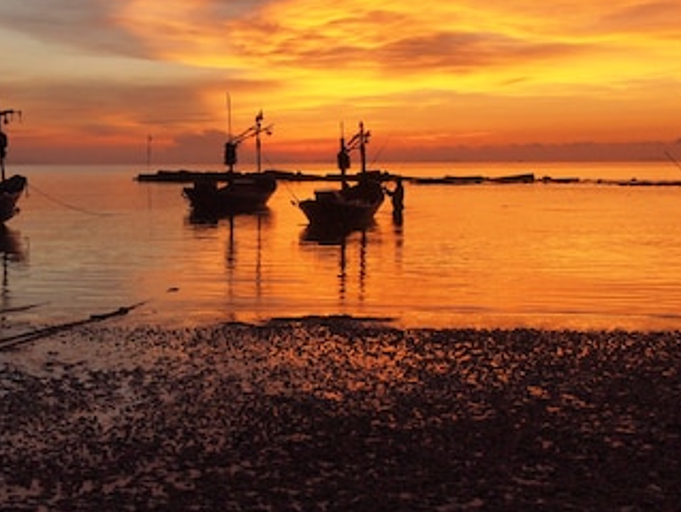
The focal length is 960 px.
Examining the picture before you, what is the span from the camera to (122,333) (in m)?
21.2

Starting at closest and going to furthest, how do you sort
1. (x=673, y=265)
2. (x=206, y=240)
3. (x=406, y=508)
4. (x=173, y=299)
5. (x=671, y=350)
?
(x=406, y=508) → (x=671, y=350) → (x=173, y=299) → (x=673, y=265) → (x=206, y=240)

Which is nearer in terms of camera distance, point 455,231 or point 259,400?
point 259,400

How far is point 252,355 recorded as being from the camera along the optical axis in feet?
60.6

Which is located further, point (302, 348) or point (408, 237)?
point (408, 237)

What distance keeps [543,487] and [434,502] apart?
4.27 feet

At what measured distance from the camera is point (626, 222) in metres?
78.5

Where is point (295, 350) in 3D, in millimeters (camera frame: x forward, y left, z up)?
(18975, 893, -1878)

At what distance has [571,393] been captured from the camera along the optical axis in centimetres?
1512

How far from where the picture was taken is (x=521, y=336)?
21.2m

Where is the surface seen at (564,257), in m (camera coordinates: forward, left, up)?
(46.75, -10.46, -0.07)

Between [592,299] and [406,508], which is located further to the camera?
[592,299]

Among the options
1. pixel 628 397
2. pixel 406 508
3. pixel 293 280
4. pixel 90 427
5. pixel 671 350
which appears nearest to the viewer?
pixel 406 508

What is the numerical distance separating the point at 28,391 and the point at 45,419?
6.65 feet

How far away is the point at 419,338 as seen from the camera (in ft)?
68.5

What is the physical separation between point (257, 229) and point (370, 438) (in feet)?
187

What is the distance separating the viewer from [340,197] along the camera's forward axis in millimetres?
66567

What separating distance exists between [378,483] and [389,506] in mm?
791

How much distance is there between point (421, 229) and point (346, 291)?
37.8 meters

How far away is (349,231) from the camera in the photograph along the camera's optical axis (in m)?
64.5

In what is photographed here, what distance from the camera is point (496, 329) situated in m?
22.4

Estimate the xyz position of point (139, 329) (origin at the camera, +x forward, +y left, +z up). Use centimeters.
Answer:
(2192, 464, -171)

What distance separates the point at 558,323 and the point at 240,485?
1558cm
